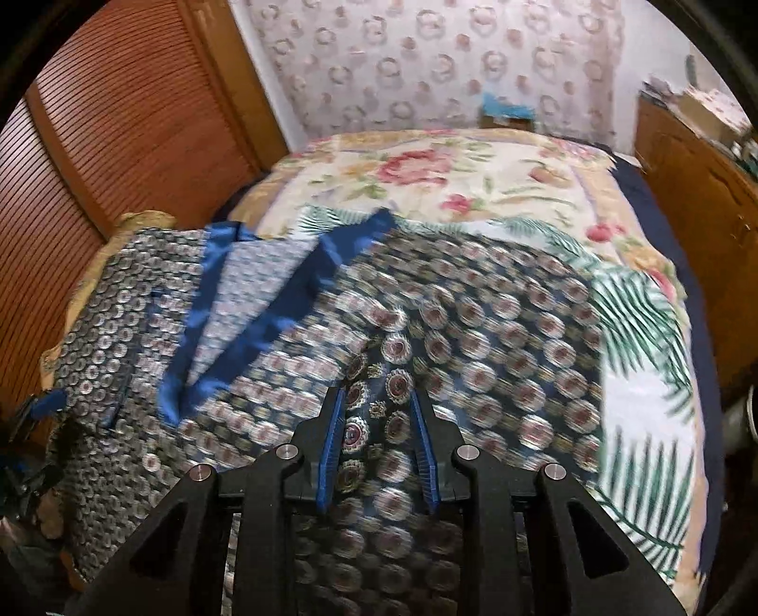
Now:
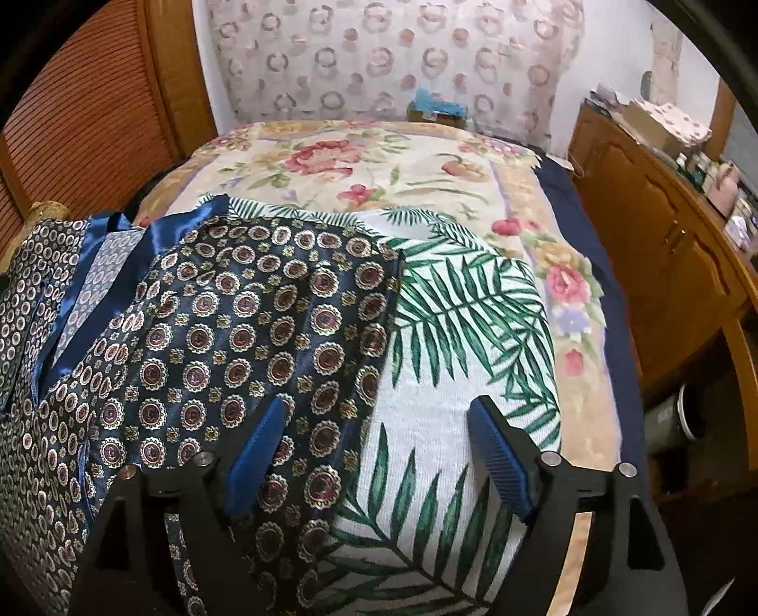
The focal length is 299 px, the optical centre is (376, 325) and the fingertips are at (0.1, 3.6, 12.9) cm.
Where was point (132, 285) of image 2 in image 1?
[310, 295]
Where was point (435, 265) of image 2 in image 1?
[602, 280]
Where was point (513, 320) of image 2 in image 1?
[660, 324]
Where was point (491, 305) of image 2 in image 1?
[645, 313]
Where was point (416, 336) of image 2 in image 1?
[605, 339]
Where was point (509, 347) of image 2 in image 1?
[663, 346]
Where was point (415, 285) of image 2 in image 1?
[595, 298]
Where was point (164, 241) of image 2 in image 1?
[342, 252]
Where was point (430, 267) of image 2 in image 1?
[600, 282]
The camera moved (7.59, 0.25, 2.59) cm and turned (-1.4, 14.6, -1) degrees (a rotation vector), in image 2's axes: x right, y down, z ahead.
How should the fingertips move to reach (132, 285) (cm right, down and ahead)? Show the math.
Match in image 1: (310, 295)
Lens distortion: too large to triangulate
Depth ≈ 15.7 cm
Right of the camera ≈ -17.3 cm
Down from the camera ≈ -2.8 cm
From the fingertips = (right, down, depth) - fingertips = (-17.3, -2.8, 15.7) - (0.1, 3.6, 12.9) = (-17.4, -6.4, 2.8) cm
Between the fingers? no
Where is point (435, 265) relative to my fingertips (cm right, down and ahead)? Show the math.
Match in image 1: (602, 280)
Lens distortion: too large to triangulate
Depth ≈ 16.5 cm
Right of the camera = (x - centre x) · depth / focal length = (435 - 376) · 16.5 / 299 = 3.3 cm
Down from the camera = (y - centre y) · depth / focal length = (265 - 325) · 16.5 / 299 = -3.3 cm
From the fingertips = (right, down, depth) - fingertips = (3.3, -3.3, 16.5) - (0.1, 3.6, 12.9) = (3.2, -6.9, 3.6) cm
Between the fingers? no
